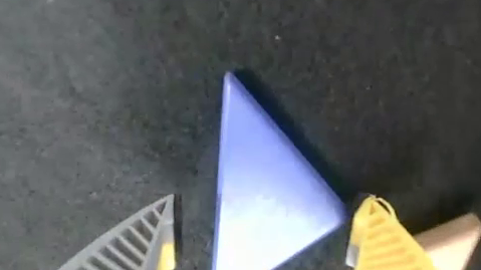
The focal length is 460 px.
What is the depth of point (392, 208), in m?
0.113
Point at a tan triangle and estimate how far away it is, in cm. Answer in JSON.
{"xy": [455, 241], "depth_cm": 11.2}
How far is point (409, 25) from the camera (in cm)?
10.1
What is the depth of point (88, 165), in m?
0.126
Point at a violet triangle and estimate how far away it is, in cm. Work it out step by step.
Pixel: (266, 191)
Opposite edges: (217, 189), (340, 197)
Size in the image = sqrt((340 - 217)^2 + (197 - 189)^2) = 123 px
Actual size ≈ 3.1 cm
Distance from the camera = focal length * actual size / size in the image = 460 * 3.1 / 123 = 11.6 cm
